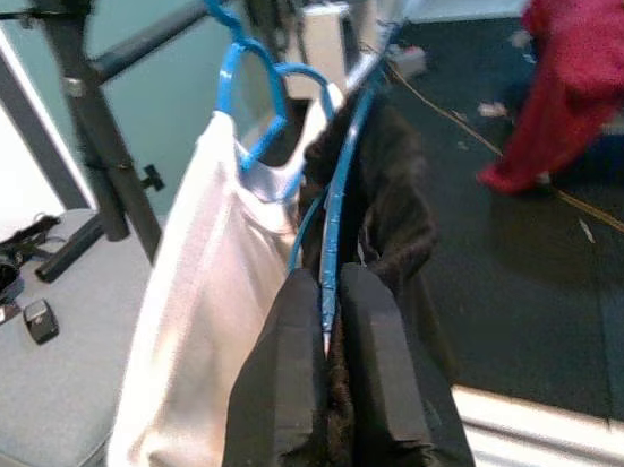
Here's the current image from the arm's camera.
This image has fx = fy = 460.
Between the spot at (555, 58) and the spot at (600, 451), the more distant from the lens is the spot at (555, 58).
The straight-line distance between the spot at (555, 58) and the spot at (50, 235) is fifty-one inches.
Going straight from the spot at (600, 451) to the spot at (369, 322) covers thirty-nine inches.
From the lens, the spot at (50, 235) is about thirty-nine inches away.
Going straight from the spot at (17, 157) to the spot at (593, 355) covers fifty-three inches.
Depth-wise, of the spot at (369, 322) and the spot at (32, 158), the nearer is the spot at (369, 322).
